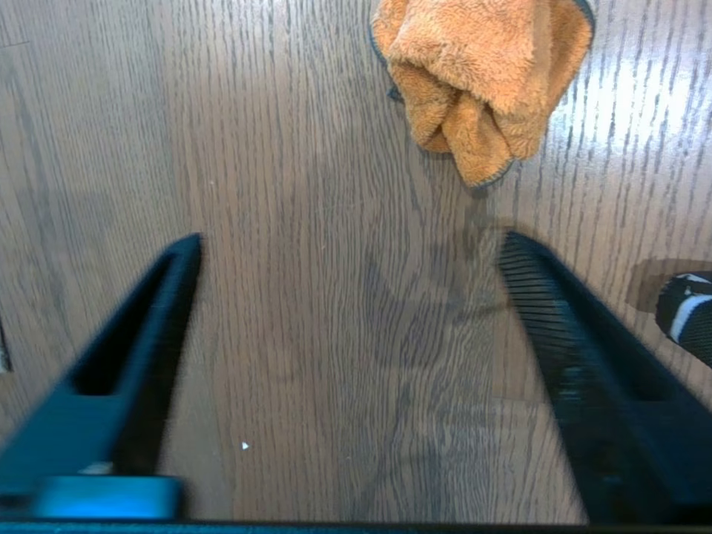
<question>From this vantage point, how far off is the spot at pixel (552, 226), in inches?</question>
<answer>The depth is 12.6 in.</answer>
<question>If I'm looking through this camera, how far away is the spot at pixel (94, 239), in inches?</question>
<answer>17.0 in.</answer>
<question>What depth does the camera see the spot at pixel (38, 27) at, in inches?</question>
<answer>Maybe 15.1 in.</answer>
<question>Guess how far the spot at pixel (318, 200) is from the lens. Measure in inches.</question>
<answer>Maybe 14.1 in.</answer>
